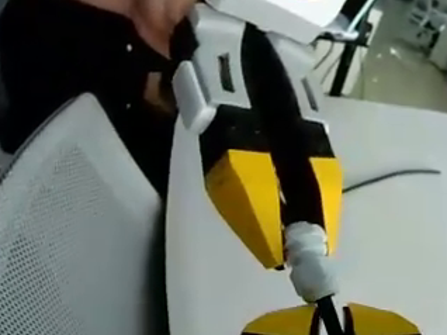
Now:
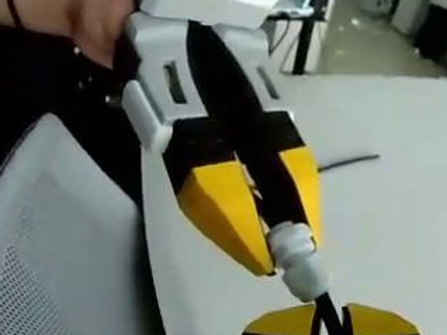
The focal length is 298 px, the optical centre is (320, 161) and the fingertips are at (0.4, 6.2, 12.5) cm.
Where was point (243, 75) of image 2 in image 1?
[288, 82]
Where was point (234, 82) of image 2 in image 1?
[279, 86]
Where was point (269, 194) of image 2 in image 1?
[292, 201]
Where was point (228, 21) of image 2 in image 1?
[282, 31]
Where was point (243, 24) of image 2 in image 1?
[296, 37]
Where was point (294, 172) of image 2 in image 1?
[320, 178]
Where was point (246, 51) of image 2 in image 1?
[294, 62]
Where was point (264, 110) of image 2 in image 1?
[303, 117]
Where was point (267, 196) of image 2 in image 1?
[290, 202]
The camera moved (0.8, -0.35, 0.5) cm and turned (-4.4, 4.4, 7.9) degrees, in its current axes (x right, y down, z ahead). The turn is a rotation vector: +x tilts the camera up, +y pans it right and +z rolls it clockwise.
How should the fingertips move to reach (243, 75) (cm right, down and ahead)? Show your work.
In image 1: (288, 82)
Lens distortion: too large to triangulate
Depth by eye ≈ 14.3 cm
Right of the camera ≈ -3.9 cm
Down from the camera ≈ -4.3 cm
From the fingertips = (right, down, depth) - fingertips = (-3.9, -4.3, 14.3) - (0.4, 6.2, 12.5) = (-4.3, -10.5, 1.8) cm
Between the fingers? no
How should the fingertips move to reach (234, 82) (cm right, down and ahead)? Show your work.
In image 1: (279, 86)
Lens distortion: too large to triangulate
Depth by eye ≈ 14.4 cm
Right of the camera ≈ -4.4 cm
Down from the camera ≈ -4.0 cm
From the fingertips = (right, down, depth) - fingertips = (-4.4, -4.0, 14.4) - (0.4, 6.2, 12.5) = (-4.8, -10.2, 1.9) cm
Between the fingers? no
